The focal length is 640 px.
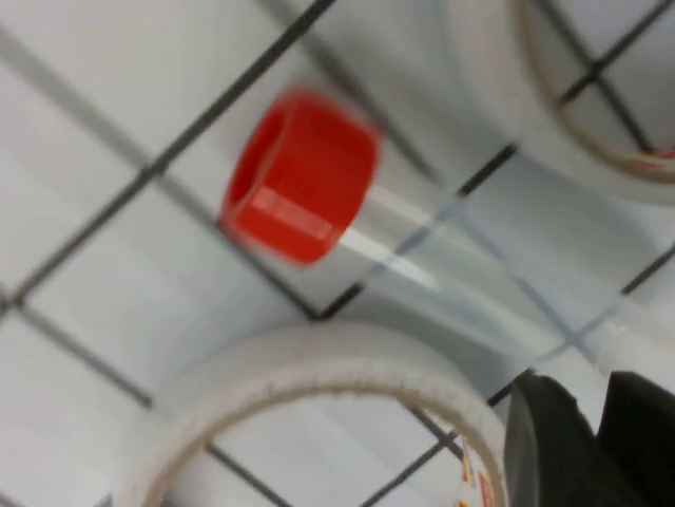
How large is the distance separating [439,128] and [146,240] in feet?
0.203

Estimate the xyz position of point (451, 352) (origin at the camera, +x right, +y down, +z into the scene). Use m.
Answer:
(0.026, 0.021, 0.148)

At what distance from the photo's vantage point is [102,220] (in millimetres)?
121

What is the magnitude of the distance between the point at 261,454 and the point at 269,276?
0.044 m

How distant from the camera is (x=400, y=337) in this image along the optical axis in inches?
5.48

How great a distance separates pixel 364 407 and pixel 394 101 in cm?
6.9

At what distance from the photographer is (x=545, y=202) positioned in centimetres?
14.0

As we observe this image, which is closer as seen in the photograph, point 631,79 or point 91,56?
point 91,56

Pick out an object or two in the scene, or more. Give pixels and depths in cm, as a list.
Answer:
- test tube (422, 259): 13.7 cm

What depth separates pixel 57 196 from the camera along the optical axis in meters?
0.118

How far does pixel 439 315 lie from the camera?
0.143 meters

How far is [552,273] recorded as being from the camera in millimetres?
146

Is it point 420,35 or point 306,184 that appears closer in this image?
point 306,184

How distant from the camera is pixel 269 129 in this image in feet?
0.371

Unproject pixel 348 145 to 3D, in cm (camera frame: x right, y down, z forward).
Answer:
(0.1, -1.8, 10.1)

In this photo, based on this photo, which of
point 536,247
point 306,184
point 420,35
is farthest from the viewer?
point 536,247

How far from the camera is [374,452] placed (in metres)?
0.154
